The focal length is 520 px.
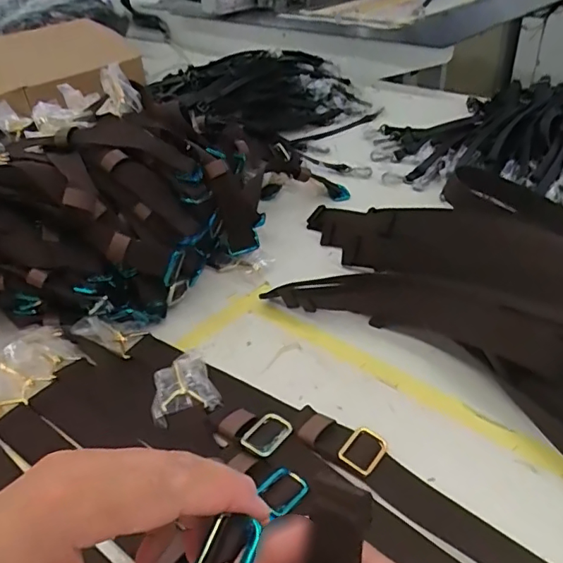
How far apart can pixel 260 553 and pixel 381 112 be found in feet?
3.48

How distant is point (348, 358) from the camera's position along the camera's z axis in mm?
566

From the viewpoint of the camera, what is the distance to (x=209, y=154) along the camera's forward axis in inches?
26.83

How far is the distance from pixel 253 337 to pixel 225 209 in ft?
0.69

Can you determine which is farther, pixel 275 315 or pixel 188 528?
pixel 275 315

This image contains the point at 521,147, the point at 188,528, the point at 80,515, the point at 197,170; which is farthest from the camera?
the point at 521,147

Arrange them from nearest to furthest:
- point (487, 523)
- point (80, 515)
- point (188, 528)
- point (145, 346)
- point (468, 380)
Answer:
1. point (80, 515)
2. point (188, 528)
3. point (487, 523)
4. point (468, 380)
5. point (145, 346)

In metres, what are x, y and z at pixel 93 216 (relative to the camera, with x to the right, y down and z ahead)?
(-0.214, -0.073, 0.589)

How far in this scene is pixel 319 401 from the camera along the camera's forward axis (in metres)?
0.51

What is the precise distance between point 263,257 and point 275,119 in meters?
0.47

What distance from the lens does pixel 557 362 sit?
0.46m

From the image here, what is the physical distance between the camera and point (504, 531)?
0.40 metres

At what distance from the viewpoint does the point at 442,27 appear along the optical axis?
1411 mm

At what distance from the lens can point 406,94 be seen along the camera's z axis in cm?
120.5

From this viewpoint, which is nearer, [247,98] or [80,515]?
[80,515]

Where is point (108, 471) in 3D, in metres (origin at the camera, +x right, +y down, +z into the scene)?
(-0.080, 0.088, 0.239)

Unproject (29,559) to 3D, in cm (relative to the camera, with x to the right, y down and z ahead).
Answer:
(-10.4, 11.5, 21.5)

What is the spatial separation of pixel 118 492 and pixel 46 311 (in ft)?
1.43

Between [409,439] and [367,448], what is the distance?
0.141 ft

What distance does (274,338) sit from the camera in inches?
23.30

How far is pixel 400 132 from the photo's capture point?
0.98 m

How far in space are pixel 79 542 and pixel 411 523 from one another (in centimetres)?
26.4

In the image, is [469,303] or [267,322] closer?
[469,303]
